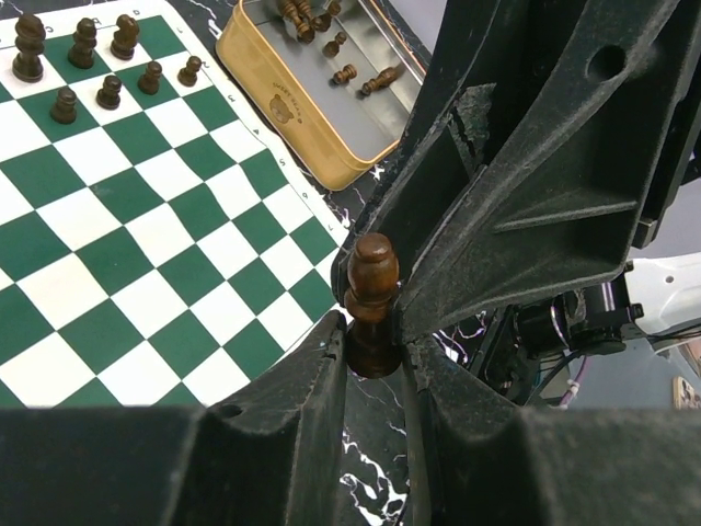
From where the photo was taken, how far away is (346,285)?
0.407 feet

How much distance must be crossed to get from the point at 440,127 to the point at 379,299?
52mm

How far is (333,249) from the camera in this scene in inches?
17.52

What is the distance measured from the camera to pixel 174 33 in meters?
0.430

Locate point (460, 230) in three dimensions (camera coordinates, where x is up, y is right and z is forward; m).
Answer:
(0.008, 0.026, 0.110)

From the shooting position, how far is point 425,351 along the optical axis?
0.107 metres

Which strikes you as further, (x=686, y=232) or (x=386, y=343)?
(x=686, y=232)

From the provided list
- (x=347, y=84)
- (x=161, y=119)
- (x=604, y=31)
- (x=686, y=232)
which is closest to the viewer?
(x=604, y=31)

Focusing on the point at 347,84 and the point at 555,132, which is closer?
the point at 555,132

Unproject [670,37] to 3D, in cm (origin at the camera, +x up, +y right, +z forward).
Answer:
(5.5, 7.8, 10.9)

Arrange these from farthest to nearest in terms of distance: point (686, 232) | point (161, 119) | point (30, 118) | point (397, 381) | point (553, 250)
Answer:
point (686, 232) → point (397, 381) → point (161, 119) → point (30, 118) → point (553, 250)

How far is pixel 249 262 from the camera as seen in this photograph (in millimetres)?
393

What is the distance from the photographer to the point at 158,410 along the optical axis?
3.4 centimetres

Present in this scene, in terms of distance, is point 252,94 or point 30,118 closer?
point 30,118

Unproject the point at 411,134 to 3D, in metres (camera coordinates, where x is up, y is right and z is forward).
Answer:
(0.036, 0.017, 0.133)

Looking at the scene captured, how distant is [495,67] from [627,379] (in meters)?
0.682

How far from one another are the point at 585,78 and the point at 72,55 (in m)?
0.381

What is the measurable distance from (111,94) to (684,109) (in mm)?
368

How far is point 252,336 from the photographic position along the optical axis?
373 mm

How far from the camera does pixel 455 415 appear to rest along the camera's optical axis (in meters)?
0.070

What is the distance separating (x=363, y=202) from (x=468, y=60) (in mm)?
360

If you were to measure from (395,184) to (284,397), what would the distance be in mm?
69

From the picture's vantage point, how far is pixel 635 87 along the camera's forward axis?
0.118 m
